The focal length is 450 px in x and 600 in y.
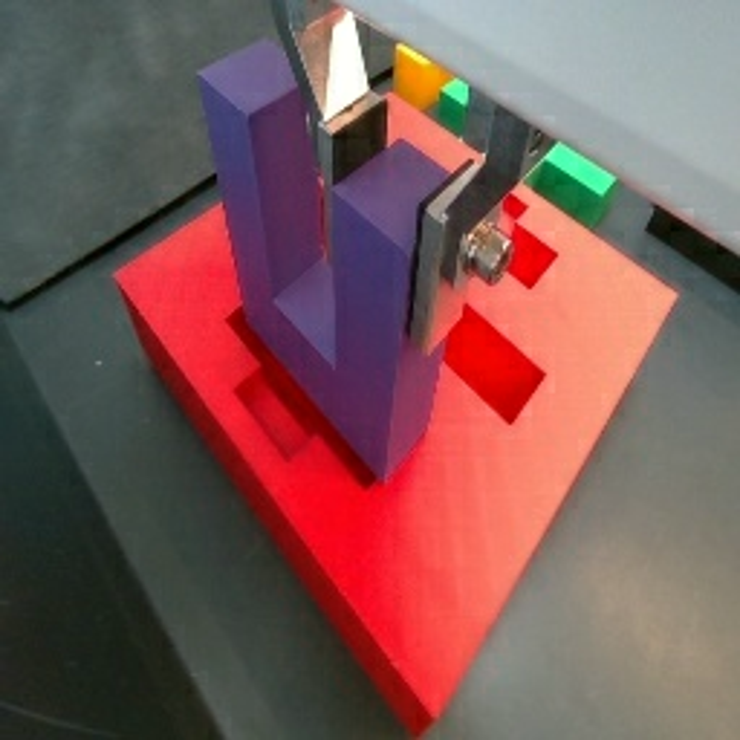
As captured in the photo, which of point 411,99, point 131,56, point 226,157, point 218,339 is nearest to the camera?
point 226,157

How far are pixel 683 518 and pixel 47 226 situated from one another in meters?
0.429

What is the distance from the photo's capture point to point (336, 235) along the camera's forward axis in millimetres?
135

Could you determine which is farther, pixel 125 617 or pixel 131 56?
pixel 131 56

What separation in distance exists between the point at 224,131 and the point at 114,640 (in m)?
0.155

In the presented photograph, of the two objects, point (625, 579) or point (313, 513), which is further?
point (625, 579)

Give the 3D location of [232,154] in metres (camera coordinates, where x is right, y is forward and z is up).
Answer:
(-0.048, 0.168, 0.061)

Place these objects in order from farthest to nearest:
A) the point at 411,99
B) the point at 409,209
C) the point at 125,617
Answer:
the point at 411,99 > the point at 125,617 > the point at 409,209

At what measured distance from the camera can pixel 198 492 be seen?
249 mm

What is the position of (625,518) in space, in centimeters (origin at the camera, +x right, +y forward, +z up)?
(14.9, 25.3, -6.2)

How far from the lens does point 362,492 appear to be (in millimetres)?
196

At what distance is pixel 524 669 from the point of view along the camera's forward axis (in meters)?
0.214

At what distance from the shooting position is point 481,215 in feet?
0.376

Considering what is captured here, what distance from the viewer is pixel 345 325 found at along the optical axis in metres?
0.160

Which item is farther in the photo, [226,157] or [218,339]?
[218,339]

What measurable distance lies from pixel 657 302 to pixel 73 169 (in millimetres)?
388

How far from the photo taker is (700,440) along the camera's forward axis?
0.280 meters

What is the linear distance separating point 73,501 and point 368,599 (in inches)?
6.06

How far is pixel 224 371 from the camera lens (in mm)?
222

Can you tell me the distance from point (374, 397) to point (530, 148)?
8.8 centimetres

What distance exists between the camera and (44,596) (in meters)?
0.162

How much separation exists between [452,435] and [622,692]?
12.2 cm

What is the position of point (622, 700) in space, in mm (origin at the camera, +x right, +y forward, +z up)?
(123, 210, -115)
